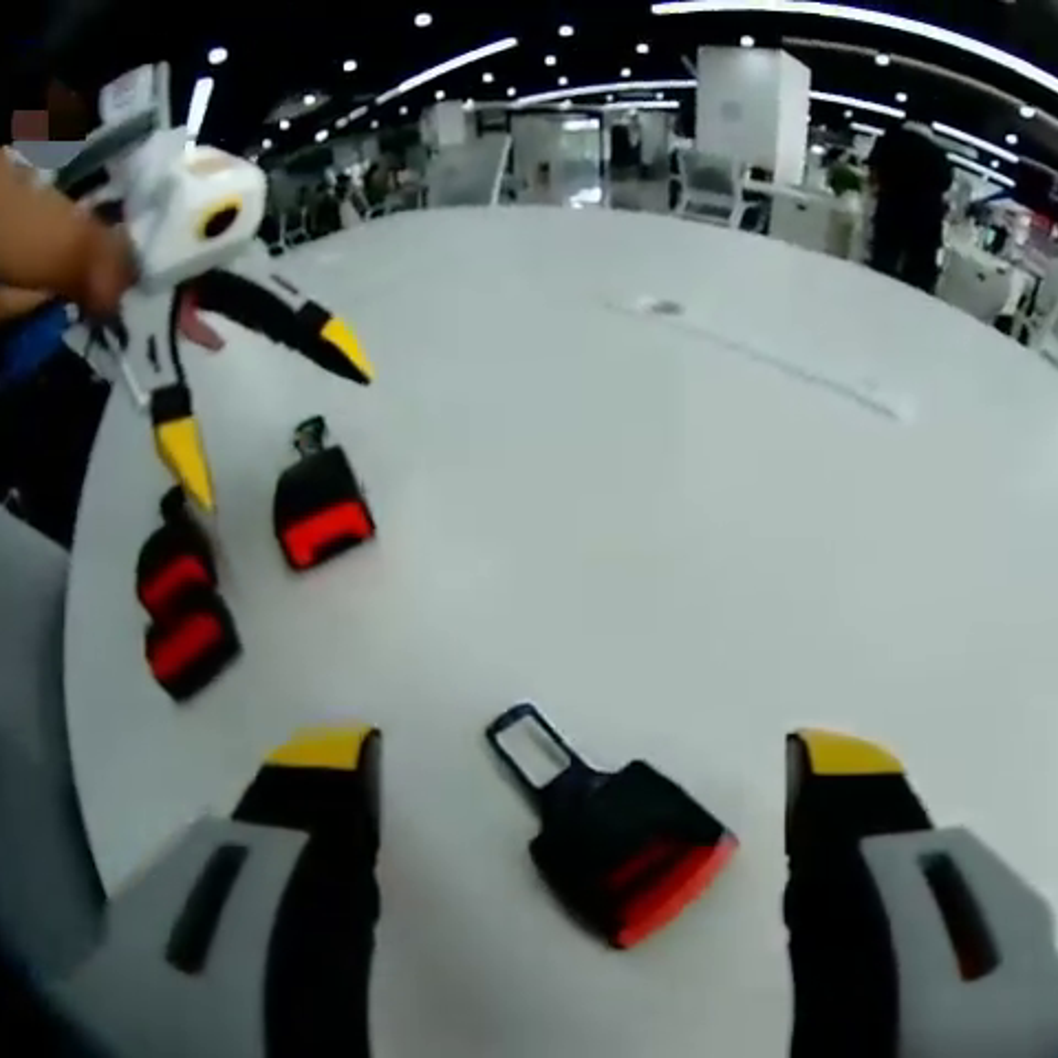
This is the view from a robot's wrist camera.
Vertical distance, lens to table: 16.2 centimetres
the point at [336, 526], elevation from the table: 2.0 centimetres
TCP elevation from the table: 2.8 centimetres
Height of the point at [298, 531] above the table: 2.5 centimetres
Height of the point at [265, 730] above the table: 0.0 centimetres
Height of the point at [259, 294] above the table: 12.3 centimetres
